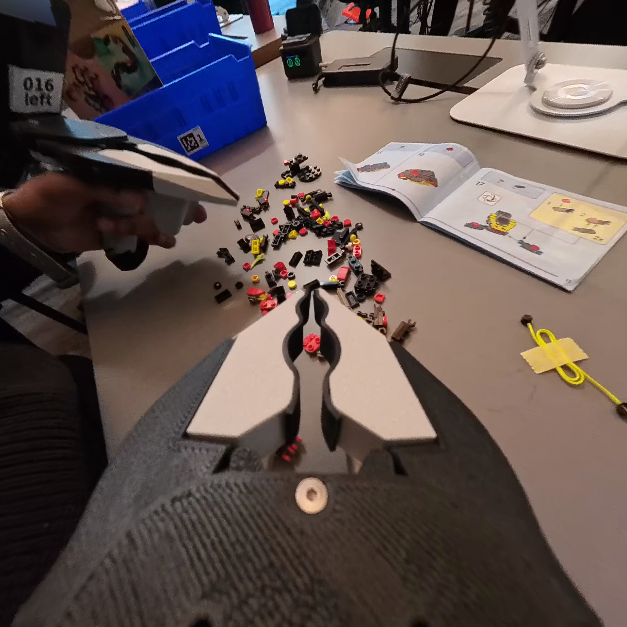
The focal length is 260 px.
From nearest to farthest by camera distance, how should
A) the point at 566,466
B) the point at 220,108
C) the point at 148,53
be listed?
the point at 566,466 < the point at 220,108 < the point at 148,53

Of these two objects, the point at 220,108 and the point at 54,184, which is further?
the point at 220,108

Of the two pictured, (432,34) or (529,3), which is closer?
(529,3)

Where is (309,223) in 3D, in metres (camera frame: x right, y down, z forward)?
(-0.005, -0.099, 0.290)

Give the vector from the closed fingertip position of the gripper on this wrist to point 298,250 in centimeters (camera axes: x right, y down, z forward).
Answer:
(-1.6, -5.4, 13.0)

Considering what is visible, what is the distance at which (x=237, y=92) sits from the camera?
41.0cm

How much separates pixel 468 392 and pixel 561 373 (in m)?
0.056

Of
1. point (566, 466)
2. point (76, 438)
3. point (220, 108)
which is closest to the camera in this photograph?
point (566, 466)

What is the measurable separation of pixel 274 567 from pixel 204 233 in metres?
0.354

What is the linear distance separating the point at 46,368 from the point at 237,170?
341 mm

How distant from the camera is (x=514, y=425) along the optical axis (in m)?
0.159

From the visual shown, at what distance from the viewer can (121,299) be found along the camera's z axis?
0.302 metres

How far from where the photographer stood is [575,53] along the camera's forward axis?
36.9 cm

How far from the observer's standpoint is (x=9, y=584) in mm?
132

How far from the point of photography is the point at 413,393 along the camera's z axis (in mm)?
75

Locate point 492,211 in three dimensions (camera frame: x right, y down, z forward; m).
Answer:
(0.170, -0.097, 0.249)

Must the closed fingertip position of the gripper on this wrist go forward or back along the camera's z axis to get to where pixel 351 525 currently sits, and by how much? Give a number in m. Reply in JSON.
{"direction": "back", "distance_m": 0.107}

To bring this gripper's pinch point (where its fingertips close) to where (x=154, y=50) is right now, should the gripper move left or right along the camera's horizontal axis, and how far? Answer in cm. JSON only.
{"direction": "left", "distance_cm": 35.5}

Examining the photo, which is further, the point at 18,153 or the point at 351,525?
the point at 18,153

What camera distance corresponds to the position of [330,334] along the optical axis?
0.330ft

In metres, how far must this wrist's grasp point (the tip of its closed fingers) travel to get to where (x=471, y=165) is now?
0.258

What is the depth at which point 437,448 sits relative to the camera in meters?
0.062

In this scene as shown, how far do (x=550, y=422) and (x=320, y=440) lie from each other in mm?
140

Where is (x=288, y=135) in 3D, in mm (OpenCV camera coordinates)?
(-40, -291, 431)

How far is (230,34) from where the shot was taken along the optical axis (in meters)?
0.836

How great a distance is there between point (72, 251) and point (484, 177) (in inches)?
17.03

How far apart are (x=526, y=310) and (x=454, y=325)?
0.052 meters
